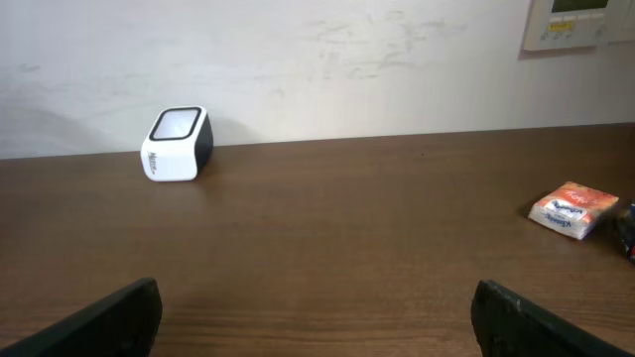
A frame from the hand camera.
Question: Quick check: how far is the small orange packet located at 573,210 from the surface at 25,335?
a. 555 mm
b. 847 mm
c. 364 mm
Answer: a. 555 mm

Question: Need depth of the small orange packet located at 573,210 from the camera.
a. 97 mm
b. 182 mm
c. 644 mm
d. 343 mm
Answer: d. 343 mm

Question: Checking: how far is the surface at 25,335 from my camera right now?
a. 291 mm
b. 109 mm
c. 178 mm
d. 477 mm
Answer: a. 291 mm

